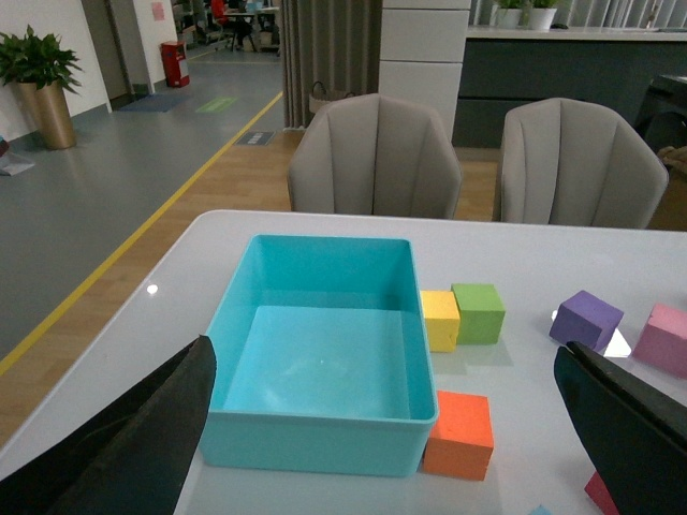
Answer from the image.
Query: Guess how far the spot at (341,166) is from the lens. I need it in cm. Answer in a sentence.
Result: Looking through the camera, the spot at (341,166) is about 101 centimetres away.
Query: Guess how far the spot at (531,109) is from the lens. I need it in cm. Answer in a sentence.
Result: Looking through the camera, the spot at (531,109) is about 98 centimetres away.
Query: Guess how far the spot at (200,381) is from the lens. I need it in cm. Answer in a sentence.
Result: Looking through the camera, the spot at (200,381) is about 9 centimetres away.
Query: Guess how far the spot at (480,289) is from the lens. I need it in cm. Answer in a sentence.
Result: Looking through the camera, the spot at (480,289) is about 59 centimetres away.
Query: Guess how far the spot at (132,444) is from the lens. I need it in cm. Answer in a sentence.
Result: Looking through the camera, the spot at (132,444) is about 7 centimetres away.
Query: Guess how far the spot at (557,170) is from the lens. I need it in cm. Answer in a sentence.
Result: Looking through the camera, the spot at (557,170) is about 102 centimetres away.
